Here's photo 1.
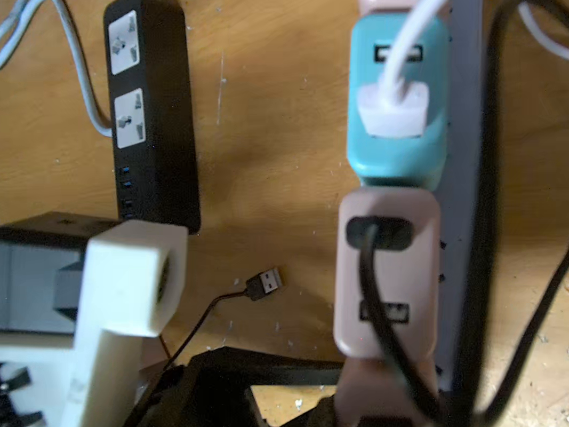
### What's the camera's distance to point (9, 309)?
Roughly 5.1 inches from the viewpoint.

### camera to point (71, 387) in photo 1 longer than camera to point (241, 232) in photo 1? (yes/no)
No

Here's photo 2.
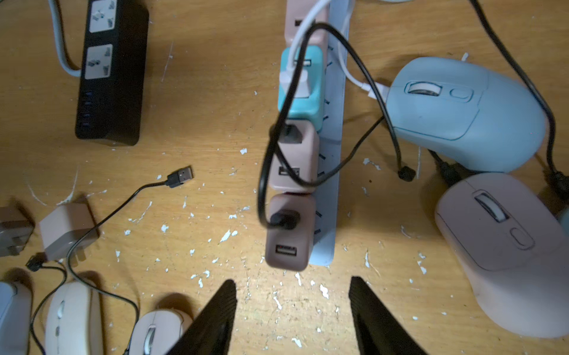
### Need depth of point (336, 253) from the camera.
That's 6.9 inches.

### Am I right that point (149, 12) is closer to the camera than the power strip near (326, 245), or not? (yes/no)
No

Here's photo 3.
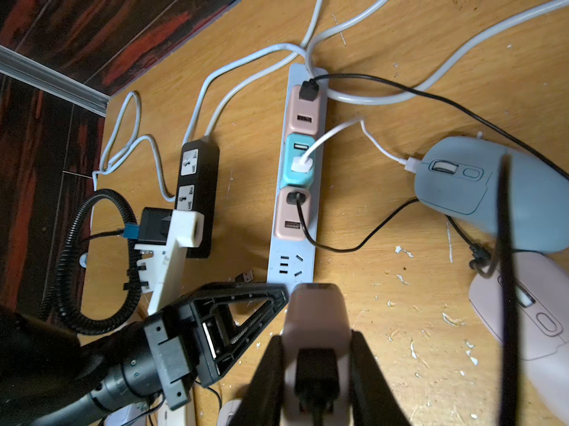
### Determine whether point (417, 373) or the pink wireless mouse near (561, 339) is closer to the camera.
Should be the pink wireless mouse near (561, 339).

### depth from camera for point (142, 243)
Roughly 8.8 inches from the viewpoint.

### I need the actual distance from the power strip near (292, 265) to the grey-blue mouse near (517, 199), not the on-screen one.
Roughly 7.0 inches.

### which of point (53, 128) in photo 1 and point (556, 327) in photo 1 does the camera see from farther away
The farther one is point (53, 128) in photo 1.

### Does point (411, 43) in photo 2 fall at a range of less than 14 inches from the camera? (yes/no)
Yes

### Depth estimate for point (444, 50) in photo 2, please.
Around 6.6 inches.

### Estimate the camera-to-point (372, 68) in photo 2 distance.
Approximately 7.1 inches.

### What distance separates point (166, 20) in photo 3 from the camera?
Roughly 18.7 inches from the viewpoint.

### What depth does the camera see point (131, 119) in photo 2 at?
It's 8.7 inches away.

